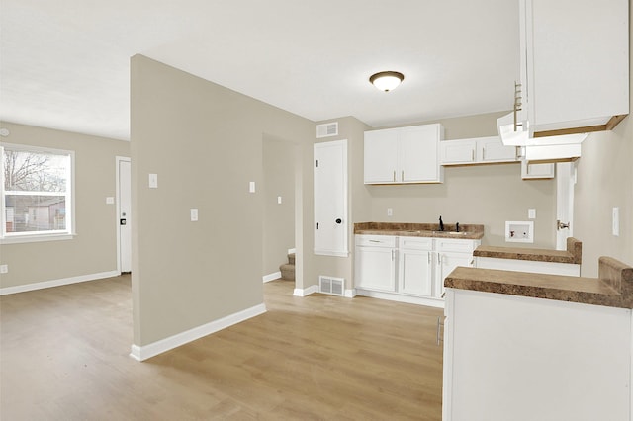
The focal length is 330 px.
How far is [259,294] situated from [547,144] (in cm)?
306

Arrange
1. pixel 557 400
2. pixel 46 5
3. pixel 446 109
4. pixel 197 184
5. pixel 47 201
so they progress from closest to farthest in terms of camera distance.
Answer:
pixel 557 400, pixel 46 5, pixel 197 184, pixel 446 109, pixel 47 201

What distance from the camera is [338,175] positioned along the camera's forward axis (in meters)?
4.57

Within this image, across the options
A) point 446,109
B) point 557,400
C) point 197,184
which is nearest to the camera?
point 557,400

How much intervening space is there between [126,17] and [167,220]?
1518 mm

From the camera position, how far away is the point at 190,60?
279cm

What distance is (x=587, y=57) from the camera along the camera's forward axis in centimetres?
119

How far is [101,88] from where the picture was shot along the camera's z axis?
3434mm

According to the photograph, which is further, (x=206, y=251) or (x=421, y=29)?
(x=206, y=251)

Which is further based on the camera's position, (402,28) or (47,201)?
(47,201)

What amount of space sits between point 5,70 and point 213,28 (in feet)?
7.03

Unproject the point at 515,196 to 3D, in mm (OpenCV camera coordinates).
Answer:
(2468, -178, 4133)

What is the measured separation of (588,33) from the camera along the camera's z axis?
1185mm

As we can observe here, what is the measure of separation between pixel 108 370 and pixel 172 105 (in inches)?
85.4

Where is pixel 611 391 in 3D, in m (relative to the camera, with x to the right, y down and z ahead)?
(1.00, 0.61, 1.13)

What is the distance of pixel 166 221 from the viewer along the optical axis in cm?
286

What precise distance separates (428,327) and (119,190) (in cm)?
554

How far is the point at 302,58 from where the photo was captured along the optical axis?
2773 mm

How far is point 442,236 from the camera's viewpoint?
401cm

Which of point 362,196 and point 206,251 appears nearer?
point 206,251

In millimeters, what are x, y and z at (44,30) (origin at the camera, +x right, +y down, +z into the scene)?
(-1889, -1252, 2314)

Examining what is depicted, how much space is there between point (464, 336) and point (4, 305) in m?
5.29

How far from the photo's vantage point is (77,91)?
11.5 feet
